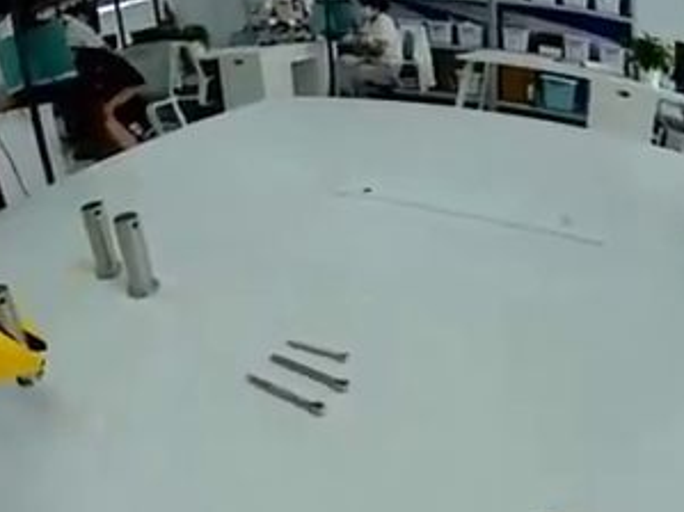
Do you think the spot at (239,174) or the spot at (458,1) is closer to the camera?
spot at (239,174)
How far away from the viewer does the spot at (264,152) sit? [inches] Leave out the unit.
27.7
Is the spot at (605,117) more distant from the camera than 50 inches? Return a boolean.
True
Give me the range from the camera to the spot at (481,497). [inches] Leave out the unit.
7.7
